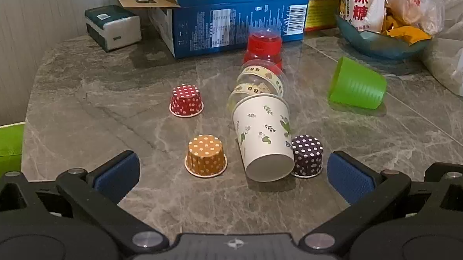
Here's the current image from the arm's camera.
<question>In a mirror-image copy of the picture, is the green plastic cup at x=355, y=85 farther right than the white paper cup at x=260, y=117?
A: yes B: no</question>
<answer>B</answer>
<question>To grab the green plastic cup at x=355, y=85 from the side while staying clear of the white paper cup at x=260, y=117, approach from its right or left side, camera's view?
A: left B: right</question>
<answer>B</answer>
